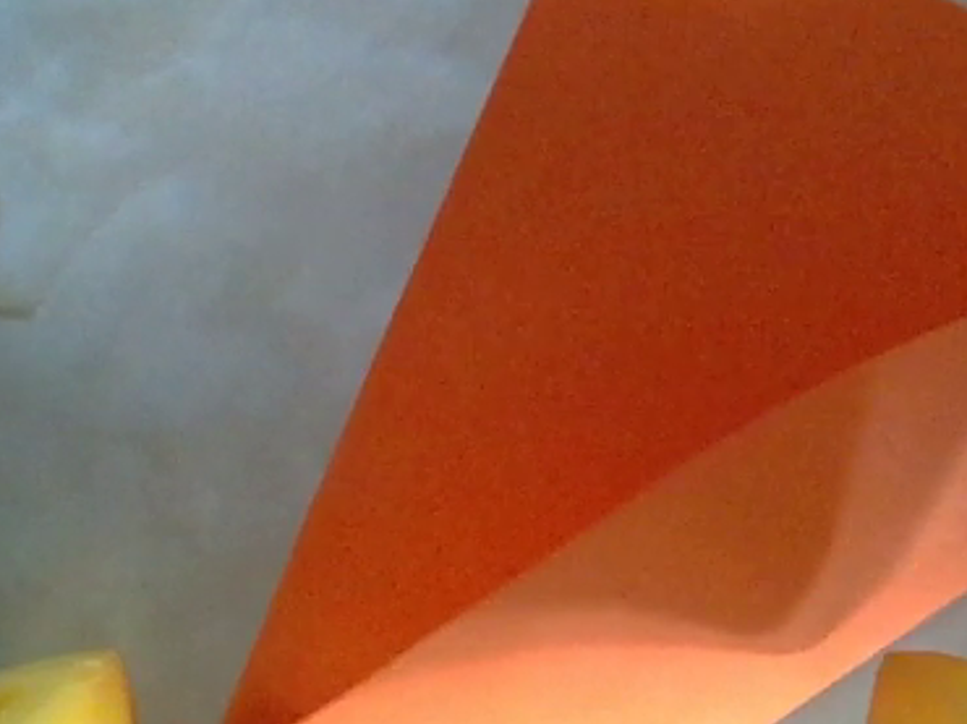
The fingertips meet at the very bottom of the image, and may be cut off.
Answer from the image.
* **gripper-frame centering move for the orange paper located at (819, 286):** 2.6 cm right, 3.7 cm up.
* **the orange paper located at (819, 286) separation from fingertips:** 4.7 cm.
